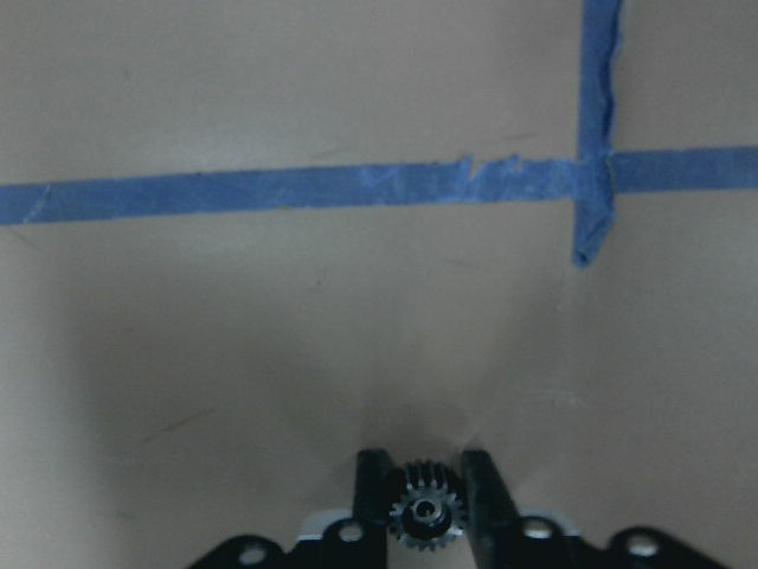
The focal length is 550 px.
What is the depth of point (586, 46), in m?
0.125
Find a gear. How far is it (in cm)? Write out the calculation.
Location: (428, 515)
Edges: (398, 499), (465, 515)
Apparent span = sqrt((465 - 398)^2 + (515 - 499)^2) = 69 px
Physical span: about 1.9 cm
Distance = focal length * physical span / apparent span = 550 * 1.9 / 69 = 15.1 cm
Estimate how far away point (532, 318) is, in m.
0.141
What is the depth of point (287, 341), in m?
0.144
